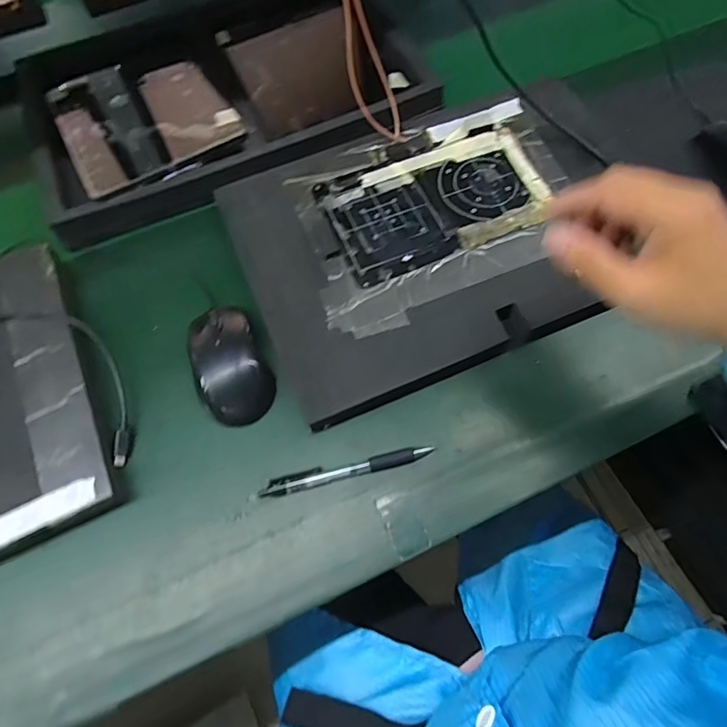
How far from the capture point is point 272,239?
45.4 centimetres

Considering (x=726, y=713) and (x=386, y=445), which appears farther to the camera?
(x=386, y=445)

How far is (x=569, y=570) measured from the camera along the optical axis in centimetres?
56.0

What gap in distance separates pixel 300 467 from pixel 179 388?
13.6 centimetres

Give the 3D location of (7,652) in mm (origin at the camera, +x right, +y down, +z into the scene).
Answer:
(-255, 207, 352)

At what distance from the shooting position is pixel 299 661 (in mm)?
522

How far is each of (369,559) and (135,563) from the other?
180 mm

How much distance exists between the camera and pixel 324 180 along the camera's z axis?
1.581 feet

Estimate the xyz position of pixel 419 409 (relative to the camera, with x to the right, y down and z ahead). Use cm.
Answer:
(4.8, 4.0, 42.5)

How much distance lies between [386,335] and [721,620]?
0.822 m

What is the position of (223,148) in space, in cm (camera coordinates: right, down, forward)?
(-14.3, -21.9, 50.1)

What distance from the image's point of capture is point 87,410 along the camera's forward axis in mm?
399

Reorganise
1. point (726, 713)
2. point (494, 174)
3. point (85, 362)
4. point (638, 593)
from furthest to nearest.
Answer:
point (638, 593) → point (494, 174) → point (85, 362) → point (726, 713)

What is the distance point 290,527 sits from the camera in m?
0.382

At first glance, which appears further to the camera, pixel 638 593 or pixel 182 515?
pixel 638 593

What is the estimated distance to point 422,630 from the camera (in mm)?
528

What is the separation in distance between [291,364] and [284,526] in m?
0.129

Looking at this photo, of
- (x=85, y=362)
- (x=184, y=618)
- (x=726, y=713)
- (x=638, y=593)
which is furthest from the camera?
(x=638, y=593)

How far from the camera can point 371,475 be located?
15.51 inches

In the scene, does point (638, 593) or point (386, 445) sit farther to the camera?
point (638, 593)

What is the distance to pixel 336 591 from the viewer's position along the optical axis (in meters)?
0.364

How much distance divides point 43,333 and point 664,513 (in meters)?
0.959

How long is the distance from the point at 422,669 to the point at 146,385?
1.248 ft
